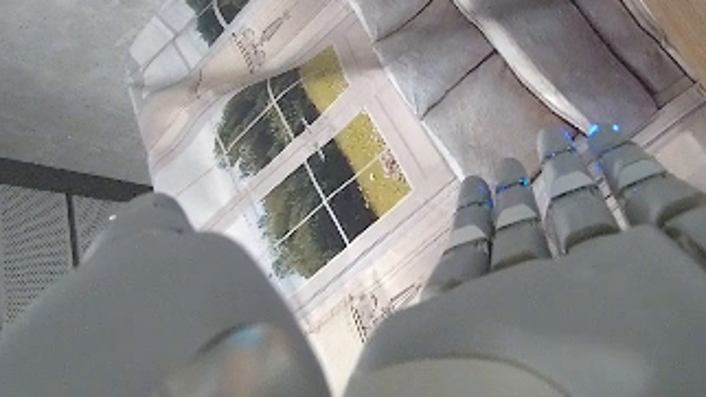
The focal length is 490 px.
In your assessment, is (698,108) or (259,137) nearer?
(698,108)

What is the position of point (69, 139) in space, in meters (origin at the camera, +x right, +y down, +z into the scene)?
(-0.844, -0.181, 1.677)

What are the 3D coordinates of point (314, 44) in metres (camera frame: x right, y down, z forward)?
(-0.065, -0.267, 0.919)

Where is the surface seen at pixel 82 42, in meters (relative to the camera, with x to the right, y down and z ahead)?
(-0.669, -0.374, 1.358)

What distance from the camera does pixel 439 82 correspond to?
70.3 centimetres

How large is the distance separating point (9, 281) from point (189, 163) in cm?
81.2

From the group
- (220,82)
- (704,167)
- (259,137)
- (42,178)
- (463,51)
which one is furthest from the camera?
(42,178)

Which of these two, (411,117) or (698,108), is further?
(411,117)

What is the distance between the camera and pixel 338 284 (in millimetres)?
768

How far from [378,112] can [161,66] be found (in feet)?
1.979

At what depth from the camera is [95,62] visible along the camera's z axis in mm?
1430

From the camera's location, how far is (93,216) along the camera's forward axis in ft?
5.775

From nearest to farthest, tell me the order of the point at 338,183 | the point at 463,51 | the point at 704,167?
the point at 704,167 → the point at 463,51 → the point at 338,183

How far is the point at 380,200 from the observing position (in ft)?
2.444

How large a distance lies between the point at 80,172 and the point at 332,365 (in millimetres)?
1408

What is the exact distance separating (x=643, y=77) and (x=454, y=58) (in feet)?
0.865

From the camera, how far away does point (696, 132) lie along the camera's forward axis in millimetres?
524

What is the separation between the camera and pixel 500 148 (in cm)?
65.3

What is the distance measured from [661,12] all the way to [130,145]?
5.533ft

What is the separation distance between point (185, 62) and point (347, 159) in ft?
1.683

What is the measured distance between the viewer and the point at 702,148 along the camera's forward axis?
520 mm

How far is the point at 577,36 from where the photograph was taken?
612 millimetres

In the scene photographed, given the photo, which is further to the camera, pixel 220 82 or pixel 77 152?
pixel 77 152
